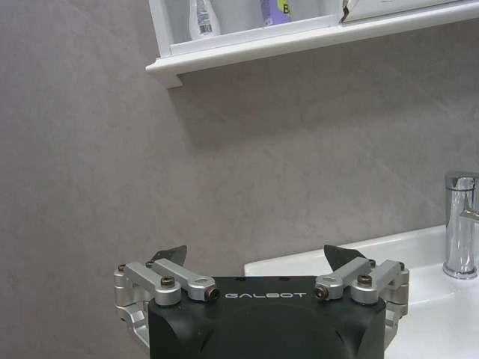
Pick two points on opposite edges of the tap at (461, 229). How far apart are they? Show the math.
Actual size ≈ 19.4 cm
Edges: (460, 278), (463, 171)
Apparent size = √((463 − 460)² + (278 − 171)²) = 107 px
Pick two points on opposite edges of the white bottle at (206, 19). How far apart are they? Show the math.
Actual size ≈ 4.4 cm
Edges: (189, 19), (217, 19)
Apparent size = 217 − 189 = 28 px
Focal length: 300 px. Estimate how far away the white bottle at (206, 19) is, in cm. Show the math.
Depth = focal length × actual size / apparent size = 300 × 4.4 / 28 = 47.1 cm
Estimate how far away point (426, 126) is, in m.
0.563
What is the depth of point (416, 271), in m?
0.561
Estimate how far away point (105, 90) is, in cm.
53.6
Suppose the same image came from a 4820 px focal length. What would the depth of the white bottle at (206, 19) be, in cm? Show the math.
Depth = focal length × actual size / apparent size = 4820 × 4.4 / 28 = 757.4 cm
